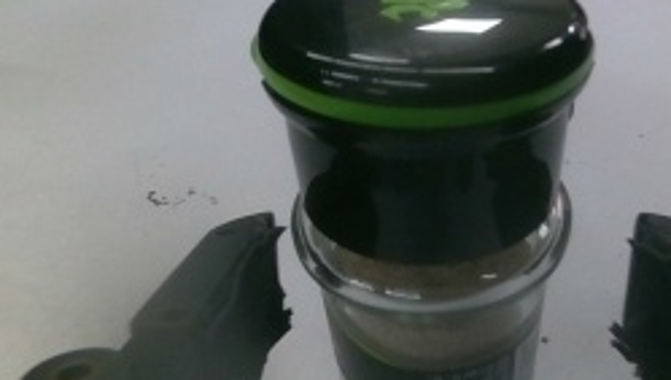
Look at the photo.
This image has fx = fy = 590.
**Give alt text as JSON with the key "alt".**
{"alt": "Clear jar with a black and green lid between two dark gripper fingers on a pale surface"}

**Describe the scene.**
A clear container with a glossy black lid and a green band stands on a pale surface, with brownish contents visible inside. Dark gripper fingers with ragged edges sit on either side of it. A few small dark specks are scattered on the surface.

**I need to know which is nearer the camera, pixel (370, 370) or pixel (1, 133). Answer in a sentence.**
Looking at pixel (370, 370) and pixel (1, 133), the camera sits closer to pixel (370, 370).

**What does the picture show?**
A black-lidded clear jar with a green band stands between two dark gripper fingers on a pale surface.

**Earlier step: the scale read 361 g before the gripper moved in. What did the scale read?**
361 g

